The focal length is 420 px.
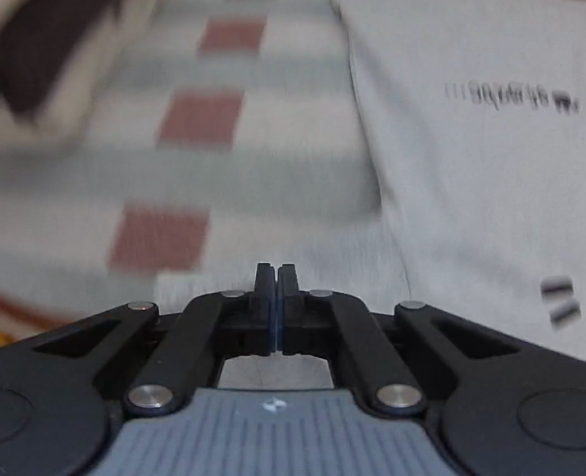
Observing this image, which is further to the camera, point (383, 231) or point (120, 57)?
point (120, 57)

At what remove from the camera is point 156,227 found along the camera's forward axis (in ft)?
0.945

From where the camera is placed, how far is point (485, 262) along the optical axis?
0.263 m

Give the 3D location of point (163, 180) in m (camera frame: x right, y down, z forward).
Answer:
(-0.099, -0.043, 0.310)

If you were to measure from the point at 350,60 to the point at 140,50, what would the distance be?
228mm

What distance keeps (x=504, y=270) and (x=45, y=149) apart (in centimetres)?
38.8

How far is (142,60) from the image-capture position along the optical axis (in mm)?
395

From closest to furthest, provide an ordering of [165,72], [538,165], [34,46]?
[34,46] < [538,165] < [165,72]

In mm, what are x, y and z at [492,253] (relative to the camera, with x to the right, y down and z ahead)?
(136, 13, 266)

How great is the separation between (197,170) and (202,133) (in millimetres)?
41

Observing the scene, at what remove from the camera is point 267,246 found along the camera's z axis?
277 mm

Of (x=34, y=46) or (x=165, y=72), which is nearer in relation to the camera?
(x=34, y=46)

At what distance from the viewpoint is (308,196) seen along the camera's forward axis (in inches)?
11.76

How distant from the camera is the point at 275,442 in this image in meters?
0.056

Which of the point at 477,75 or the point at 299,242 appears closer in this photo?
the point at 299,242

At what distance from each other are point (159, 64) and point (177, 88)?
0.051 m

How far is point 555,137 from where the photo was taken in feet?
1.055

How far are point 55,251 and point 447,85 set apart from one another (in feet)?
1.194

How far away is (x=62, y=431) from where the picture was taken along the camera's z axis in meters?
0.053

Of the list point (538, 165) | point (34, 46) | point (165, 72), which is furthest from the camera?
point (165, 72)

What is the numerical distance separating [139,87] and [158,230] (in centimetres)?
17.2

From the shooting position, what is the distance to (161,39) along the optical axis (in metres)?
0.417

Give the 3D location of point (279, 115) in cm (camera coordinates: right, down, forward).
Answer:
(-1.1, -10.2, 34.3)
